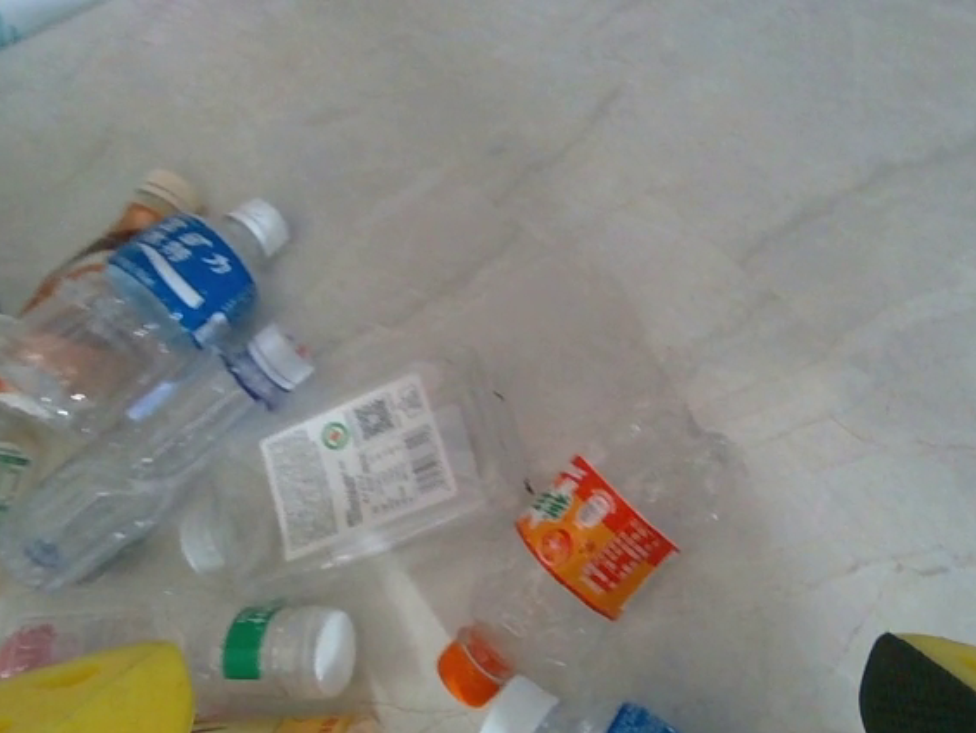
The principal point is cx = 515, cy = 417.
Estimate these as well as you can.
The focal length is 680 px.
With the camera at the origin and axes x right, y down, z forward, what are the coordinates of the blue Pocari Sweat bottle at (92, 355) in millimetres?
-211, -31, 336
